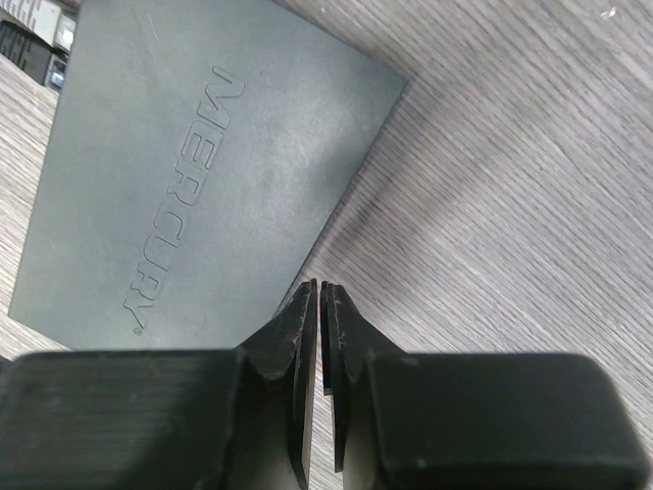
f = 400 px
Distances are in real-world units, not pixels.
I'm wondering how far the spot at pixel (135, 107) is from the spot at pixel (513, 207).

5.4 inches.

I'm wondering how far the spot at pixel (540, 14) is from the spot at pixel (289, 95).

3.4 inches.

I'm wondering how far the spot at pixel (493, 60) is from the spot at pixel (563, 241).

2.9 inches.

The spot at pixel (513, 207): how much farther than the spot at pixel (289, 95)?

1.1 inches.

